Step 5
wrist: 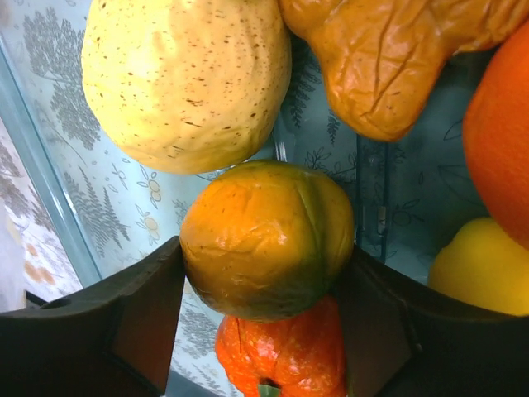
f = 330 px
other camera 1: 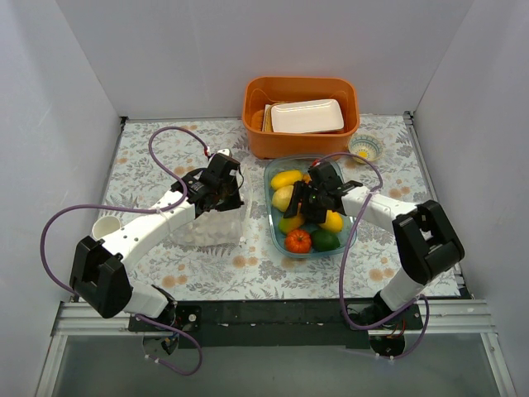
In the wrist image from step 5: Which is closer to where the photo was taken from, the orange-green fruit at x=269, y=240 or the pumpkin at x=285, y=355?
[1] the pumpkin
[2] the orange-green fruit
[2] the orange-green fruit

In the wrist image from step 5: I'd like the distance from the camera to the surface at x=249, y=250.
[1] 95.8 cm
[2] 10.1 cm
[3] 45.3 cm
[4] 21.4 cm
[2] 10.1 cm

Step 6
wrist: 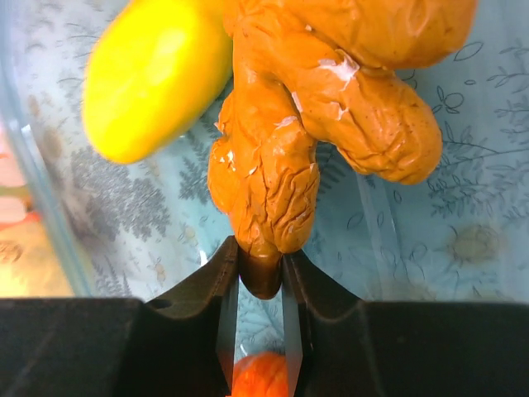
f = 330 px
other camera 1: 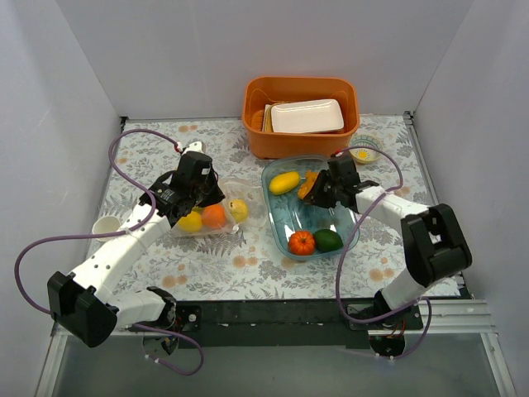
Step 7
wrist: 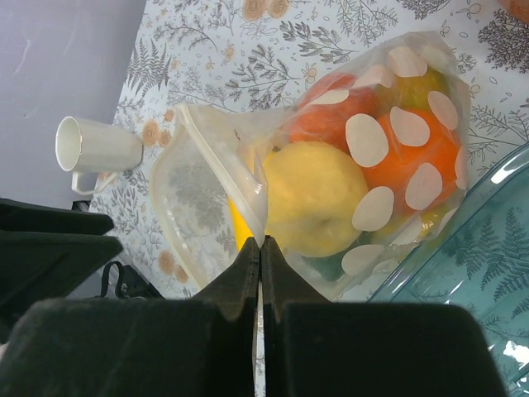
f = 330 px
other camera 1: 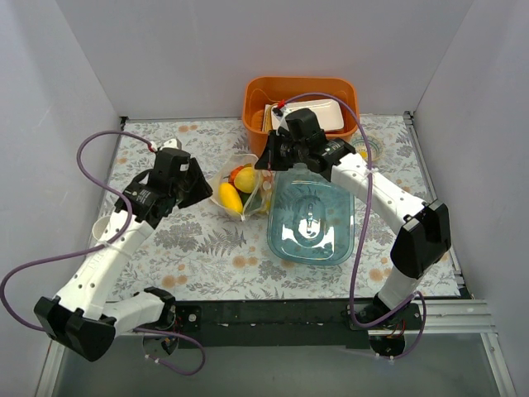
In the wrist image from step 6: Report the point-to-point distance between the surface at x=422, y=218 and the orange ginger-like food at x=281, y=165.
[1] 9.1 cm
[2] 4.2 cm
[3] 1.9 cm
[1] 9.1 cm

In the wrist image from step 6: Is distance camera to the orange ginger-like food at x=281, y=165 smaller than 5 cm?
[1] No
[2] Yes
[1] No

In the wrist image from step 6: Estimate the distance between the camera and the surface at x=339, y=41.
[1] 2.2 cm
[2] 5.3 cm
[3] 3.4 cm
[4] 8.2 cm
[4] 8.2 cm

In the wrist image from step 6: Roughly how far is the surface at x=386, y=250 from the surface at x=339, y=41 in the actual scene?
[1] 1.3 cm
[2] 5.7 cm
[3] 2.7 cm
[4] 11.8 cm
[4] 11.8 cm

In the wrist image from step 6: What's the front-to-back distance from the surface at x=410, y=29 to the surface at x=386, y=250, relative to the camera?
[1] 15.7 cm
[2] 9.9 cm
[2] 9.9 cm

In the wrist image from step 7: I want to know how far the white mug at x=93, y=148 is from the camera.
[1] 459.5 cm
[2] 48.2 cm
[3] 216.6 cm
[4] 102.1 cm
[2] 48.2 cm

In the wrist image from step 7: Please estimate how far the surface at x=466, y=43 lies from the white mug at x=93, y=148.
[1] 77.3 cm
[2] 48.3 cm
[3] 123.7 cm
[2] 48.3 cm

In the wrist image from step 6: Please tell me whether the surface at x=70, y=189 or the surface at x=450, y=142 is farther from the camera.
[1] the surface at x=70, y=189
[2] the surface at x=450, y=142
[1] the surface at x=70, y=189

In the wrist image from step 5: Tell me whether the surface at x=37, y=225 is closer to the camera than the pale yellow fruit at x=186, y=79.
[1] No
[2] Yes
[1] No

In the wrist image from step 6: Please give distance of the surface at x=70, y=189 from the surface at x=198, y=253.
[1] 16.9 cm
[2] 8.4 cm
[1] 16.9 cm

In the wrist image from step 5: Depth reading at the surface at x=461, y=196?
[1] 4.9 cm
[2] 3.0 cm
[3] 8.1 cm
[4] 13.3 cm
[4] 13.3 cm

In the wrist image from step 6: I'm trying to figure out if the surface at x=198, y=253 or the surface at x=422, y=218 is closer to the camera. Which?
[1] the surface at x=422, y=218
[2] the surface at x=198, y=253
[1] the surface at x=422, y=218

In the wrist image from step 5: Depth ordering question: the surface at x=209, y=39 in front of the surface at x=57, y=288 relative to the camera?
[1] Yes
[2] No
[1] Yes

